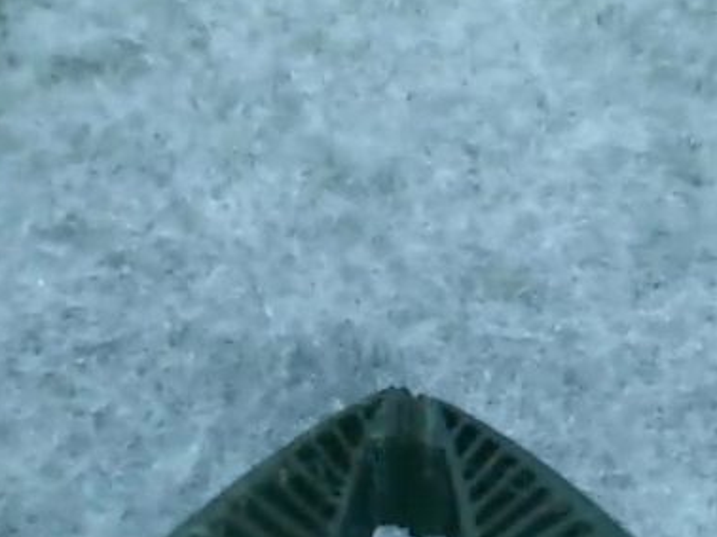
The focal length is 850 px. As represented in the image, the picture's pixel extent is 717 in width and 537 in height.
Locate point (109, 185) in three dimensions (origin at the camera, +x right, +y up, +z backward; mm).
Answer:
(-42, 14, -154)

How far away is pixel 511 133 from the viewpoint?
147 millimetres

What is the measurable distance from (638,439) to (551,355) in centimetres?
2.0

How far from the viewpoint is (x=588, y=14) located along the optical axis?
14.9 cm

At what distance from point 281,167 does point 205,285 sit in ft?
0.078

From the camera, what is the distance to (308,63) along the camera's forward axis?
0.154m

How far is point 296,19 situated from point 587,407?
0.085 m

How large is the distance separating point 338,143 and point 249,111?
0.017 meters

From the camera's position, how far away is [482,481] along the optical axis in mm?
105

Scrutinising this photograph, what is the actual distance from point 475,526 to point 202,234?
0.075 metres

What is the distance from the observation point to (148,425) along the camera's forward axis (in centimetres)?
14.6

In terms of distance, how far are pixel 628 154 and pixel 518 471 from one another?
0.214 ft

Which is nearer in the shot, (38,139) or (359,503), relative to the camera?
(359,503)

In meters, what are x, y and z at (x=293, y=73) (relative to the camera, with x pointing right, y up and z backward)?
(-0.011, 0.035, -0.154)

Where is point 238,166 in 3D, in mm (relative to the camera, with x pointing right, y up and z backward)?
(-21, 18, -152)

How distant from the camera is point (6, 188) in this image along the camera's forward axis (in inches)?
6.15

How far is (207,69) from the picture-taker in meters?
0.156

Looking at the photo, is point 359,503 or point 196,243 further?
point 196,243

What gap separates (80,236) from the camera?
15.3cm

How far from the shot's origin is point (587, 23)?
0.489 feet

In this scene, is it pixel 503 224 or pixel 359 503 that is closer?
pixel 359 503
